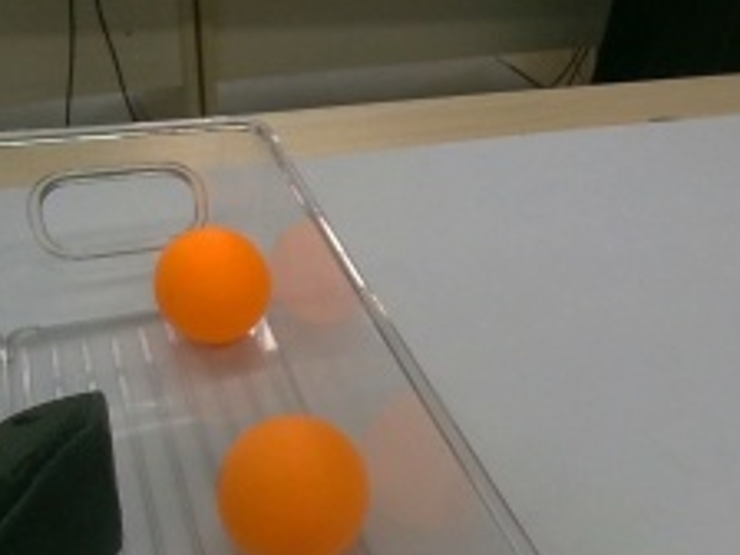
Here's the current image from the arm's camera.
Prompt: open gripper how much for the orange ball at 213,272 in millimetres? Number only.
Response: 38

